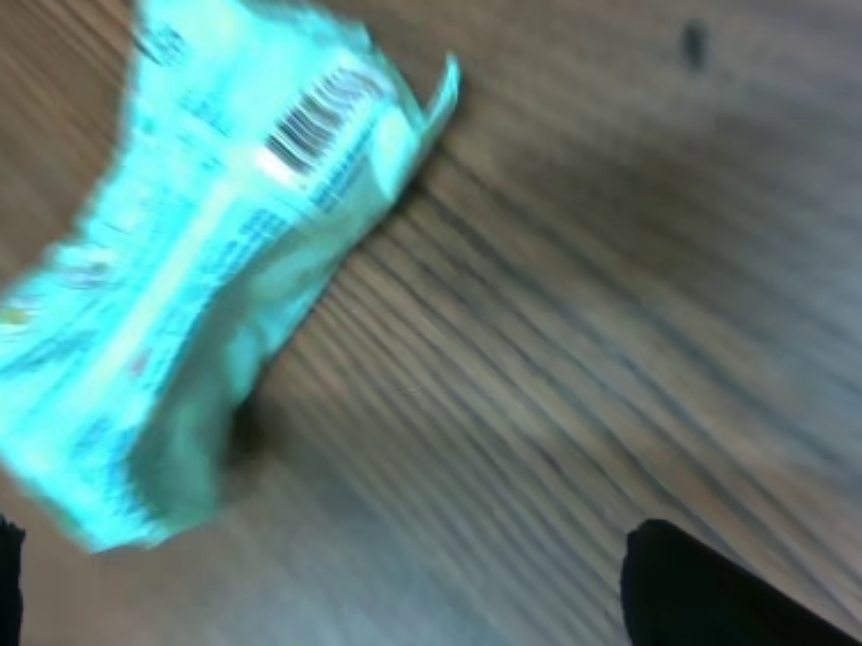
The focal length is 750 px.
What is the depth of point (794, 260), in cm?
12.8
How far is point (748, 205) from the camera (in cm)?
13.1
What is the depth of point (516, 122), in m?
0.149
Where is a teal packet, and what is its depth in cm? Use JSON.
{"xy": [95, 378], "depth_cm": 14.5}
